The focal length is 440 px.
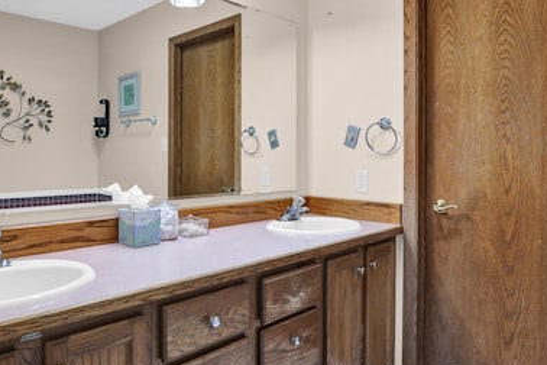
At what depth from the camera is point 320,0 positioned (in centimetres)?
240

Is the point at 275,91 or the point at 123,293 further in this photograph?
the point at 275,91

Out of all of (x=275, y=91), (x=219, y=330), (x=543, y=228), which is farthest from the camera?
(x=275, y=91)

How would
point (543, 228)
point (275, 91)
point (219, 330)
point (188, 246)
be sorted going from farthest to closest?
point (275, 91), point (543, 228), point (188, 246), point (219, 330)

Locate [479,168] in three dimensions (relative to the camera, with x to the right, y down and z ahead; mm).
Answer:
(890, -66, 2006)

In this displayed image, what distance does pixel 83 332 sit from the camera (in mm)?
983

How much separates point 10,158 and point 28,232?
259 mm

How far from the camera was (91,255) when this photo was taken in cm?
141

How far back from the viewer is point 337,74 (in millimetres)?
2336

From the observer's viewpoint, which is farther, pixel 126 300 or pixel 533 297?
pixel 533 297

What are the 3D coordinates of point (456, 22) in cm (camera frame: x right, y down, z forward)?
(82, -73, 203)

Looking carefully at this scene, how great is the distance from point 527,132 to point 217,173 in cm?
132

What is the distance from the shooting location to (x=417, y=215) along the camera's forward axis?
2.11 metres

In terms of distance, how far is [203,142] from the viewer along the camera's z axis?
200cm

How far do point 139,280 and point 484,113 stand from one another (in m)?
1.62

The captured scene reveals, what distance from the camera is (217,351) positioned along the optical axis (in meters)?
1.31

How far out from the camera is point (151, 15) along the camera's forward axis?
1.74m

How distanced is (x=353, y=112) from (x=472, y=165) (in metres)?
0.60

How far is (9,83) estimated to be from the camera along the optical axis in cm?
137

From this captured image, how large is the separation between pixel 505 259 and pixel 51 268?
179cm

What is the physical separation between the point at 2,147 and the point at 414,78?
1.73 m

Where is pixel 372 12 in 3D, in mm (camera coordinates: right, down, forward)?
(486, -854, 2191)

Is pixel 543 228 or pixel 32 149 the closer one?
pixel 32 149
